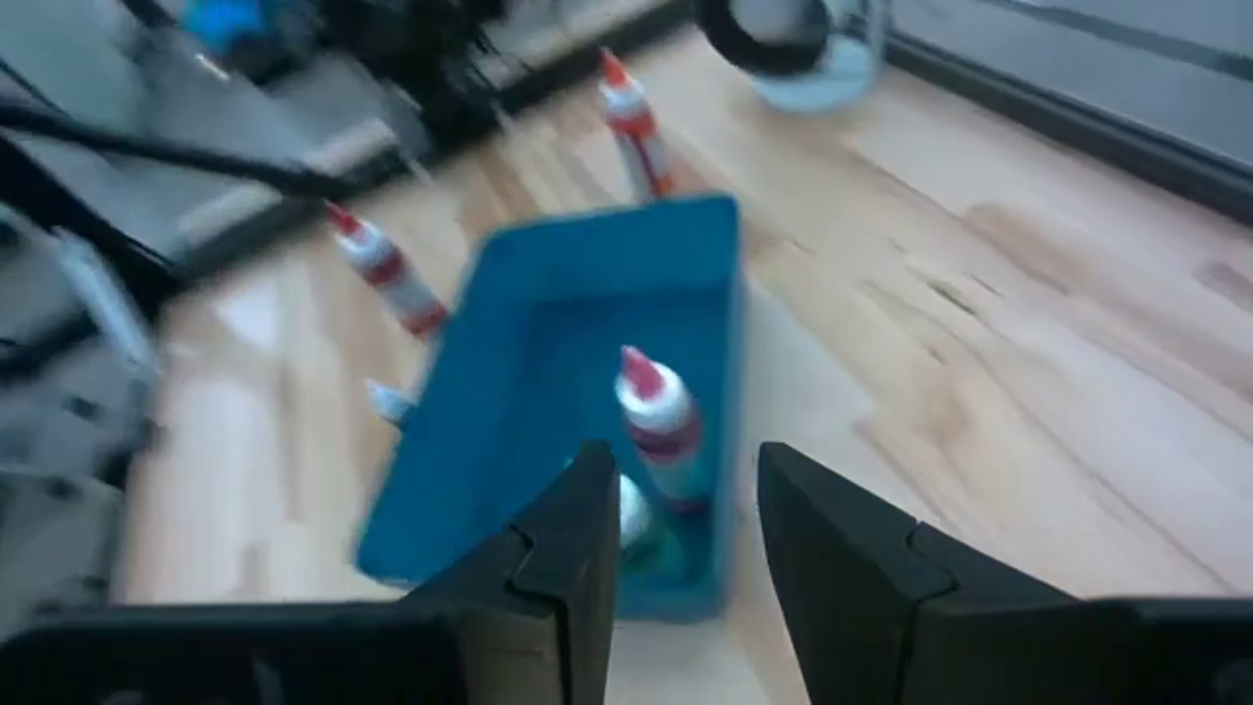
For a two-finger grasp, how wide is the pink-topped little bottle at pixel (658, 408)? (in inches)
Something like 1.3 in.
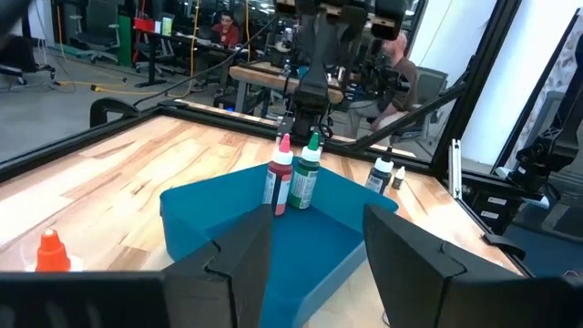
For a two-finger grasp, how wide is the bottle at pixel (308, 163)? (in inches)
Something like 1.3 in.
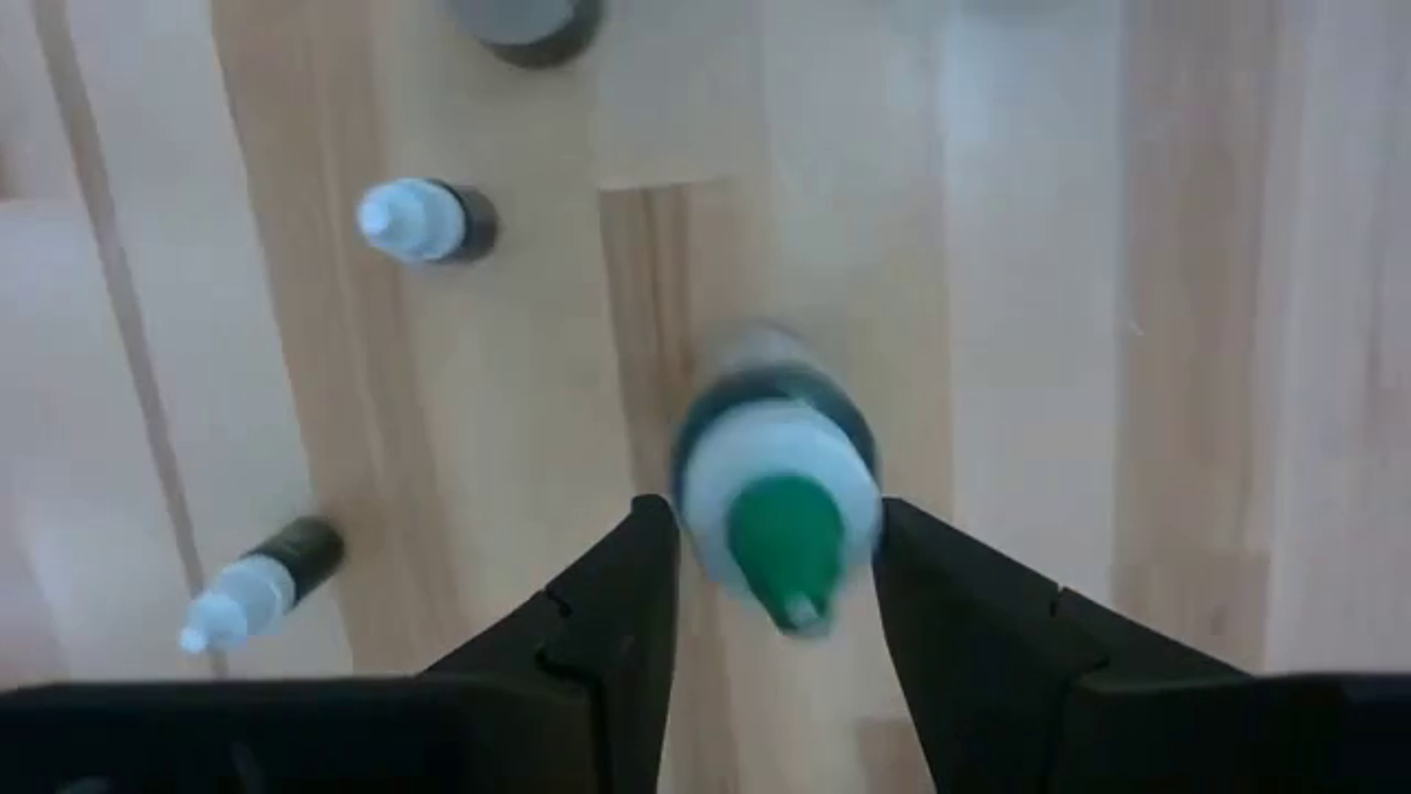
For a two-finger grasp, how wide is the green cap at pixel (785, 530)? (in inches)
Something like 0.5 in.
